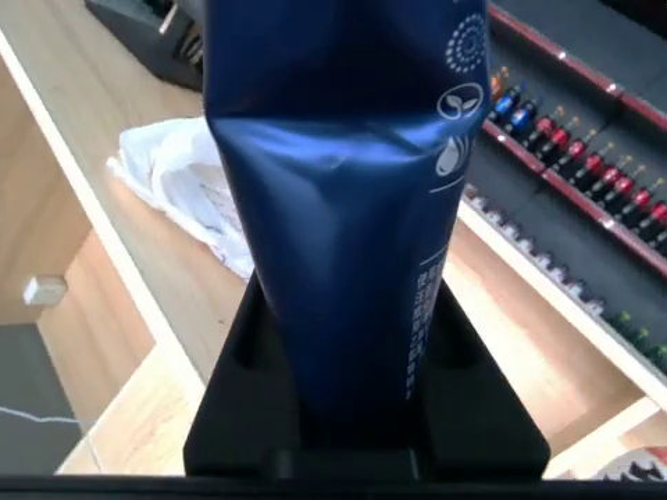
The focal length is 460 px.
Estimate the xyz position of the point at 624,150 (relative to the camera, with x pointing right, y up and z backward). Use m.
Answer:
(1.142, 0.391, -1.838)

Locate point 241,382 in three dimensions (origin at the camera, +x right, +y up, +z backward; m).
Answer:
(-0.016, -0.023, -0.077)

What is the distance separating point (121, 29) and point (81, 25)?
0.12 m

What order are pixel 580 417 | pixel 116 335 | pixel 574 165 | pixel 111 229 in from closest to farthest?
pixel 111 229 → pixel 580 417 → pixel 116 335 → pixel 574 165

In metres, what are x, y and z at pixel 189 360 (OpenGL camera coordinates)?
(-0.106, -0.082, -0.330)

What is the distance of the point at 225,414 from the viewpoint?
0.233ft

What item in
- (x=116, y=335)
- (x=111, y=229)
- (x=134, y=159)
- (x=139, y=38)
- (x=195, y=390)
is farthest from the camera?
(x=116, y=335)

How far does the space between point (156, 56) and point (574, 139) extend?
1.74 m

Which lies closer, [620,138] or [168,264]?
[168,264]

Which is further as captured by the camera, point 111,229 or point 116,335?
point 116,335

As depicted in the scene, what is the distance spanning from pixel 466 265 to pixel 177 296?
1.658 feet

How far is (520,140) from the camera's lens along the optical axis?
2.06 metres

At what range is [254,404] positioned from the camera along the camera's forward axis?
73 millimetres

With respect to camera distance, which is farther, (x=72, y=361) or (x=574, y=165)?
(x=574, y=165)

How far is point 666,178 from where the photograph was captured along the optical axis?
176.0cm

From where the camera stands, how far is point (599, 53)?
6.457 feet

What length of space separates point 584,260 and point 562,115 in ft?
2.05

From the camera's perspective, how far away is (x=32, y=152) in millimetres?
966

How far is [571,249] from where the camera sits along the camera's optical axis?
1.95 metres

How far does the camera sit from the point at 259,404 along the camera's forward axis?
7.3cm

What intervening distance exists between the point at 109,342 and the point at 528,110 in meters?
1.91

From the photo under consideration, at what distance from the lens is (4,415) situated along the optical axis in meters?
1.09

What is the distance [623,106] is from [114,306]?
2016 mm
